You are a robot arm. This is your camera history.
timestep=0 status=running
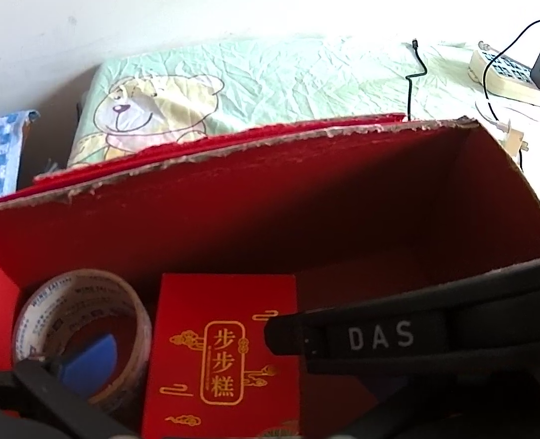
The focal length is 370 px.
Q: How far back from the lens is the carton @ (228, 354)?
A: roughly 7 inches
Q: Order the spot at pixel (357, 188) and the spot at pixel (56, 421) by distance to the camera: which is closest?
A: the spot at pixel (56, 421)
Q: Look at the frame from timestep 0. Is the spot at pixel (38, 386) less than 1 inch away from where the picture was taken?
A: nope
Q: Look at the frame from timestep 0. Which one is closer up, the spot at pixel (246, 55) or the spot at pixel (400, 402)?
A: the spot at pixel (400, 402)
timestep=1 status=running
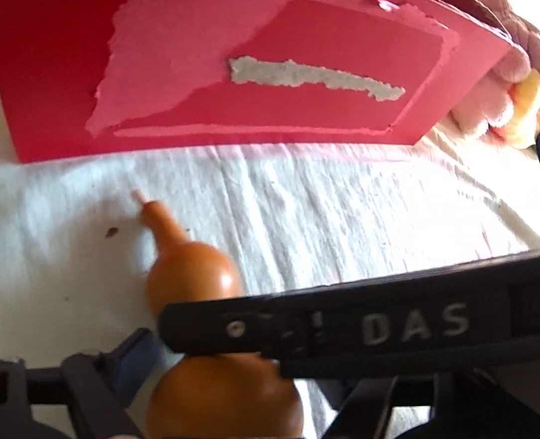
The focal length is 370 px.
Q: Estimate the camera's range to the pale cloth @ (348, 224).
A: roughly 9 inches
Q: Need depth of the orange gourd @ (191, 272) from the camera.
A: roughly 5 inches
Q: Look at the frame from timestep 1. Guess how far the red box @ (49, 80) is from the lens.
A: roughly 5 inches
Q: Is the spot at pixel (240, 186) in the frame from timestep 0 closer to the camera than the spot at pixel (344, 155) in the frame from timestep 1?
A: yep
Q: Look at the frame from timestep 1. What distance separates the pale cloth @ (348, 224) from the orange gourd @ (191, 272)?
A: roughly 5 inches
